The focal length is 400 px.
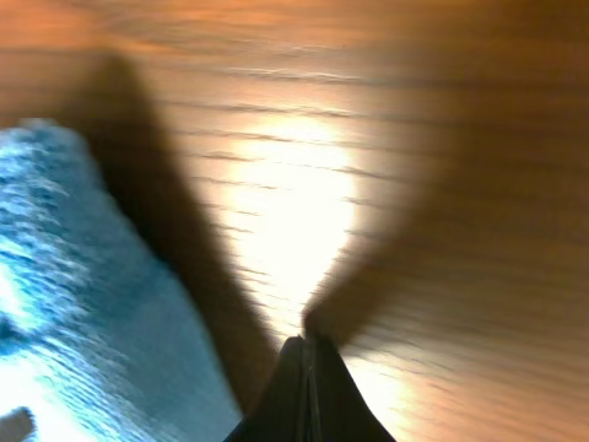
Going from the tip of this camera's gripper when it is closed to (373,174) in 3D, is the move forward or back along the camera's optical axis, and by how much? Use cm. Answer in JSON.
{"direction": "back", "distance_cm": 2.2}

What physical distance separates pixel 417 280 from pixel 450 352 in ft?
0.065

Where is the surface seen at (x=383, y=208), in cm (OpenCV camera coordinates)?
(1.7, -0.2, 7.6)

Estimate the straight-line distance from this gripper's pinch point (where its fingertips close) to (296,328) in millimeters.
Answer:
9

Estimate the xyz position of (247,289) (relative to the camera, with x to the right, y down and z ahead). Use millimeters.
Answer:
(-12, 17, 99)

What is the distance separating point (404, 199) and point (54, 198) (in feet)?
0.241

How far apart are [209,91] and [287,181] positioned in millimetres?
23

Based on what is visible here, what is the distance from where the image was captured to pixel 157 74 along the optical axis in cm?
8.0

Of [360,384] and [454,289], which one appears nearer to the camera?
[454,289]

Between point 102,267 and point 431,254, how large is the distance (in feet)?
0.235

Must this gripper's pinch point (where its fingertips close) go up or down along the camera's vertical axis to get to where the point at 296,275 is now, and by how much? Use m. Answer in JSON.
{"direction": "up", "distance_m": 0.022}

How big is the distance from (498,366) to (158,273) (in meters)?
0.081

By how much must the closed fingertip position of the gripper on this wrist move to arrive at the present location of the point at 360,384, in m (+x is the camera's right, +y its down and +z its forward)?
(0.015, 0.007, 0.006)

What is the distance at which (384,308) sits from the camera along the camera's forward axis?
0.087m

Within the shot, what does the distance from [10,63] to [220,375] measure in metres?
0.094

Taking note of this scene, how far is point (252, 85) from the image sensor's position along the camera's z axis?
0.074 metres

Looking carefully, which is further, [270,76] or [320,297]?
[320,297]

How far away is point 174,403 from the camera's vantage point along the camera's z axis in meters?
0.099

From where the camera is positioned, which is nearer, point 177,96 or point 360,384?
point 177,96

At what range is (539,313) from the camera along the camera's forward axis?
74mm

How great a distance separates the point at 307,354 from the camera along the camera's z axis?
83 millimetres

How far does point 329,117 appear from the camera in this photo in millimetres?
71

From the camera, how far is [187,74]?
78mm

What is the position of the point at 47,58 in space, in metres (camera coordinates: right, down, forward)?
(-0.055, -0.036, 0.088)

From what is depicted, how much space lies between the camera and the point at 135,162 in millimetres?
93
